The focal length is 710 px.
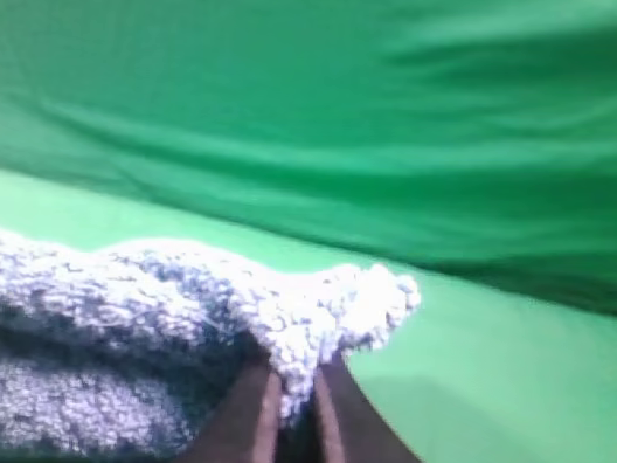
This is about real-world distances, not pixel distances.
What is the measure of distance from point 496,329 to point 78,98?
1.216ft

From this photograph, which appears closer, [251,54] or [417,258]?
[251,54]

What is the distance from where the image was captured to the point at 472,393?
1.758 ft

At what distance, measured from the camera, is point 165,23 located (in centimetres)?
45.9

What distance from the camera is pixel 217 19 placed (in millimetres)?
451

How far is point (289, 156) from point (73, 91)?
0.17 metres

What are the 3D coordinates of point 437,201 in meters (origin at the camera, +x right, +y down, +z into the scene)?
(0.100, -0.023, 0.555)

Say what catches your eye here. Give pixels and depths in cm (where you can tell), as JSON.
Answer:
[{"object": "table", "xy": [505, 398], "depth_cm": 53.6}, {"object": "curtain", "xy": [330, 83], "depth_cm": 47.8}, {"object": "towel", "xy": [318, 310]}]

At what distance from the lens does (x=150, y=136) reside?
55.7 cm

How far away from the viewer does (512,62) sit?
0.44 m

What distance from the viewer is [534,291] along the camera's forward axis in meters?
0.62

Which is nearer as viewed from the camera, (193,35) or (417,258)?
(193,35)

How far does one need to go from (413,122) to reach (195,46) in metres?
0.15

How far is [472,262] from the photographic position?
0.61 m

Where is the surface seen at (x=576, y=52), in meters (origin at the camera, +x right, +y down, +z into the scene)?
(0.156, -0.105, 0.428)

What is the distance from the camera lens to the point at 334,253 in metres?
0.62

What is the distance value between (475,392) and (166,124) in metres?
0.31
